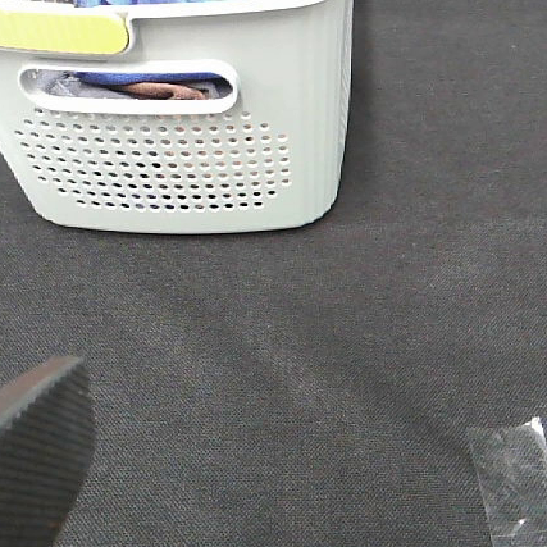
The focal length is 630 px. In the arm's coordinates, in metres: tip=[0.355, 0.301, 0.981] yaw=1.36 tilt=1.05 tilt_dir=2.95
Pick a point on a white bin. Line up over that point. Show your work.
White bin: pixel (249, 160)
Going straight down, the gripper lands: below the image
Error right in the image ~ -0.061 m
Error up in the image ~ 0.246 m
Image right, in the arm's axes = (cos(yaw), sin(yaw)) = (cos(1.36), sin(1.36)) = (0.209, 0.978)
Image up, in the arm's axes = (-sin(yaw), cos(yaw)) = (-0.978, 0.209)
Move = error right * image right + error up * image up = -0.061 * (0.209, 0.978) + 0.246 * (-0.978, 0.209) = (-0.253, -0.008) m
Target = tip + move = (0.355, 0.301) + (-0.253, -0.008) = (0.102, 0.293) m
Length of the move = sqrt((-0.253)**2 + (-0.008)**2) = 0.253 m
Lined up before moving (within 0.02 m)? 0.253 >= 0.02, so no
